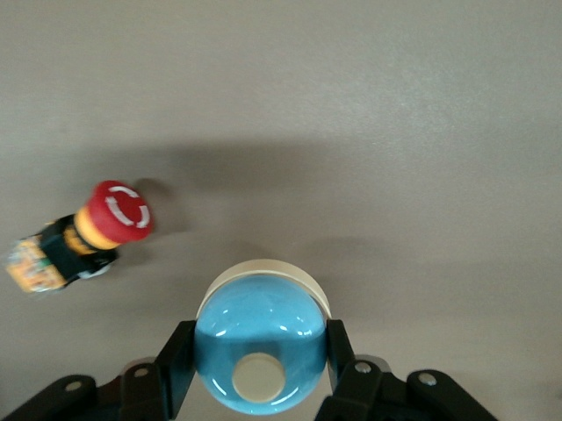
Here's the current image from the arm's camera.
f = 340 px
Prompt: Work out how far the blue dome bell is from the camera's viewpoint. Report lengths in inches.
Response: 5.0 inches

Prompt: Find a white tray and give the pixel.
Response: white tray not found

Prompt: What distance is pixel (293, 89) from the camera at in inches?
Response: 7.5 inches

